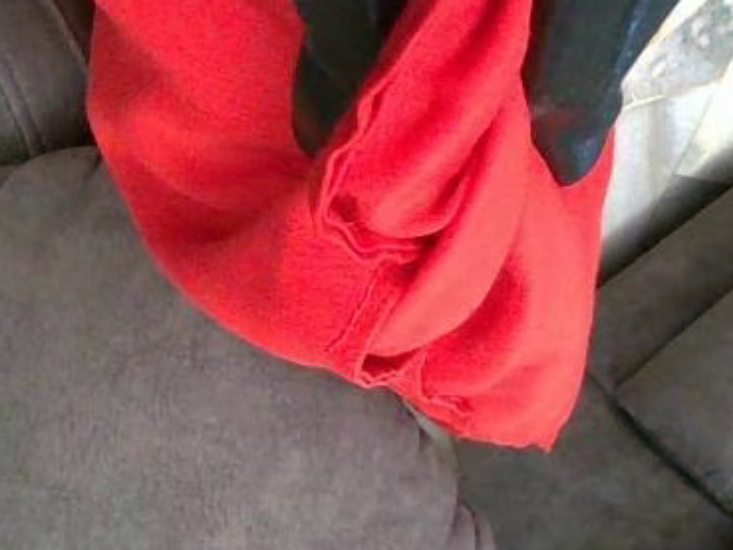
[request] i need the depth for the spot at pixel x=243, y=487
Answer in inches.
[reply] Close to 9.5 inches.
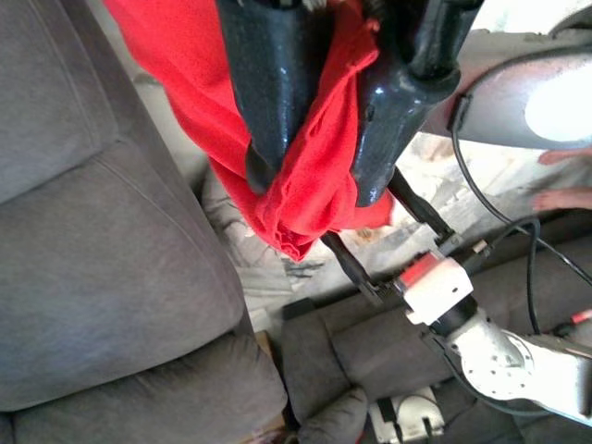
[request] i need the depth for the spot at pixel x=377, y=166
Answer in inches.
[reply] Close to 2.7 inches.
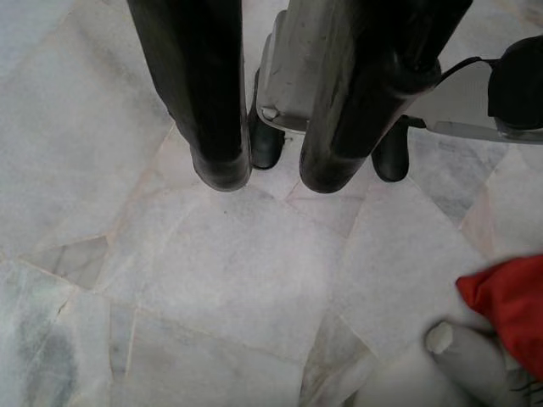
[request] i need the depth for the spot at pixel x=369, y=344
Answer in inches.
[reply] Close to 25.4 inches.
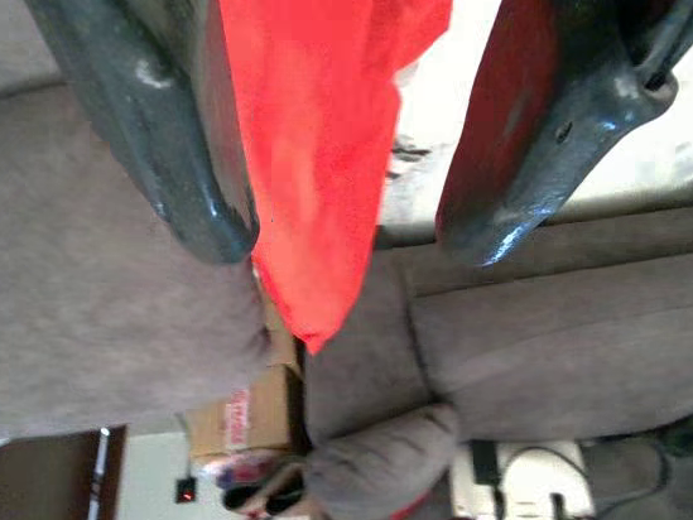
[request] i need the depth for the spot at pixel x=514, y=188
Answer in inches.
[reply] Close to 2.8 inches.
